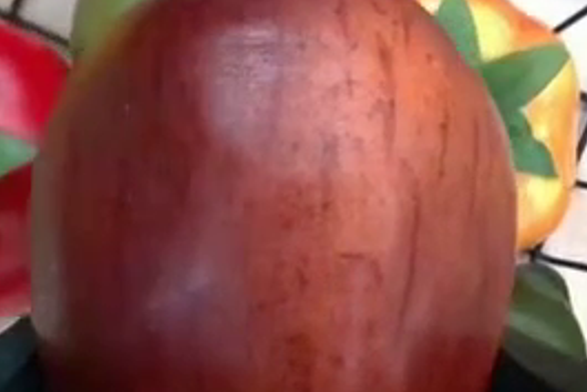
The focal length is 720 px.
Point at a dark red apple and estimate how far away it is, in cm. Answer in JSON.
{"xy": [275, 260], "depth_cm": 7.1}
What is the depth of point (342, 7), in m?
0.075
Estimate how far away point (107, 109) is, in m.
0.078
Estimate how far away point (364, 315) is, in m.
0.072
